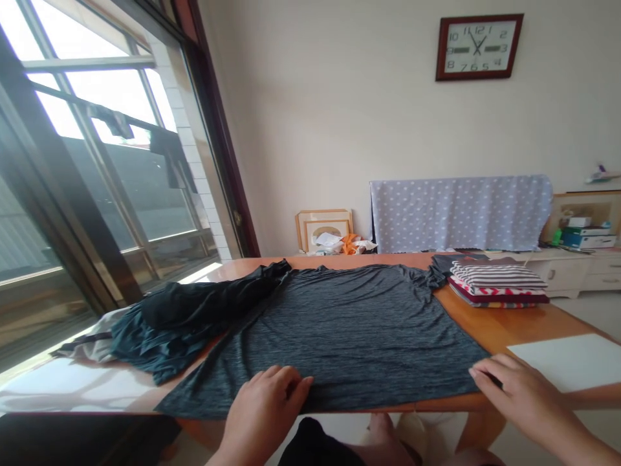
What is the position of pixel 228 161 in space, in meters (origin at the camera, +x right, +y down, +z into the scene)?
(-0.514, -0.621, 1.530)

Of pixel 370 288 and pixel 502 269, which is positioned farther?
pixel 370 288

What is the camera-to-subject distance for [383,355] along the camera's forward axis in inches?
14.82

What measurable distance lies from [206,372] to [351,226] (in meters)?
1.502

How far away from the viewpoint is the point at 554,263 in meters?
1.246

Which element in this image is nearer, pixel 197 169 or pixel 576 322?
pixel 576 322

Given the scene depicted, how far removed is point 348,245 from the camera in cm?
155.1

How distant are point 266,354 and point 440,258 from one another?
0.668m

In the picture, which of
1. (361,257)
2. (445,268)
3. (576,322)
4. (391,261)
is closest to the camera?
(576,322)

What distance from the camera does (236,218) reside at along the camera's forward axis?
5.432ft

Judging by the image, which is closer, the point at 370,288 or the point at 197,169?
the point at 370,288

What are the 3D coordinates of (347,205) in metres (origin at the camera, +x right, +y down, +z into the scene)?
(0.316, -0.295, 1.685)

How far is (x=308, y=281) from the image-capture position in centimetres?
78.9

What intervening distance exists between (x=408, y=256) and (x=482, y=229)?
1.035m

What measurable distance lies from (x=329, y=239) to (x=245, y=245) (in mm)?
668

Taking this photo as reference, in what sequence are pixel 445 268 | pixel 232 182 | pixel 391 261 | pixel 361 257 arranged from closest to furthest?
pixel 445 268 < pixel 391 261 < pixel 361 257 < pixel 232 182

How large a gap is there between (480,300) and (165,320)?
768 millimetres

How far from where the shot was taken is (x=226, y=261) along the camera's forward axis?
6.277 ft

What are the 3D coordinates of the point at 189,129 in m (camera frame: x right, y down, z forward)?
(-0.730, -0.862, 1.532)

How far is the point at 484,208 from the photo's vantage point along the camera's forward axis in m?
1.333

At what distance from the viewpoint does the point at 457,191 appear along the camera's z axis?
1.329m

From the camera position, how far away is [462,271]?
0.521 metres

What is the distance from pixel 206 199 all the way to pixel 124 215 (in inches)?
69.77
